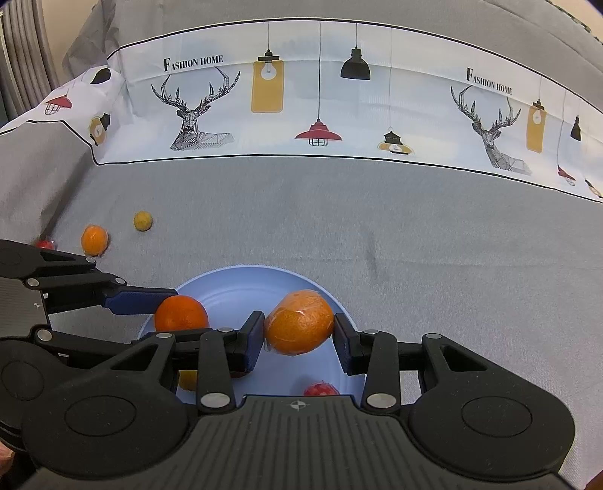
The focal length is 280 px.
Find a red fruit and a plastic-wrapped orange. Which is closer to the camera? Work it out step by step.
Red fruit: at (323, 388), depth ≈ 19.4 cm
Plastic-wrapped orange: at (300, 322), depth ≈ 12.9 cm
Compare the depths: 12.9 < 19.4
Answer: plastic-wrapped orange
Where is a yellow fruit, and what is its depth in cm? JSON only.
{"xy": [143, 220], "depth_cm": 33.3}
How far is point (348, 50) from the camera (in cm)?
43.3
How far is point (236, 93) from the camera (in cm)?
48.8
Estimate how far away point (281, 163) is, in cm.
42.9
